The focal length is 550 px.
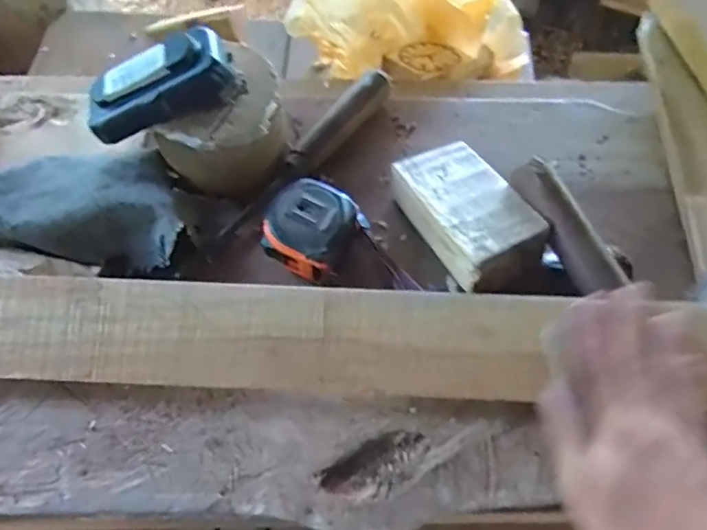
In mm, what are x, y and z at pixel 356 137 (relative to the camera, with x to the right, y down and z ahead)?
(3, -107, 460)

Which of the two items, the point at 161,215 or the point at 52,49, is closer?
the point at 161,215

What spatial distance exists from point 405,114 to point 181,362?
28.5 cm

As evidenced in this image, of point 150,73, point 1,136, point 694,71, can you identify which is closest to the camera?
point 150,73

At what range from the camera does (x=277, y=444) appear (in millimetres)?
324

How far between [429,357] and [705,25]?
0.424 m

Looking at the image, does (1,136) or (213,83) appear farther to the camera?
(1,136)

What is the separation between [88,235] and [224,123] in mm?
123

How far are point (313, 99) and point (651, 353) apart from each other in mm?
335

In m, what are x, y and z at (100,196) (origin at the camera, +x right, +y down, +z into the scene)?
(-0.178, -0.048, 0.375)

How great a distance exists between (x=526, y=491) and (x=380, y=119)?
0.307m

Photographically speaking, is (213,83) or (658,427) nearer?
(658,427)

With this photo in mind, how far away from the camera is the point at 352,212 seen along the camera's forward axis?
39.0 cm

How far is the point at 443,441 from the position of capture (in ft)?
1.081

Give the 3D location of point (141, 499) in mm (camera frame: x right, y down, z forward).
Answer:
(-121, 134, 306)

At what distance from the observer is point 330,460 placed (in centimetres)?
32.1

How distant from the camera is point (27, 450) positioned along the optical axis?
1.034 ft

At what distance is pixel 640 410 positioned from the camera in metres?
0.304

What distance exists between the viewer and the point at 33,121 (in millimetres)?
451

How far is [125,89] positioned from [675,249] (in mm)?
417

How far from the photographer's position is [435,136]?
0.473 metres

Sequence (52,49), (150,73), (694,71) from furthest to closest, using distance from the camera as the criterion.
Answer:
(52,49)
(694,71)
(150,73)

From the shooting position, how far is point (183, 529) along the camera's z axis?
406 millimetres
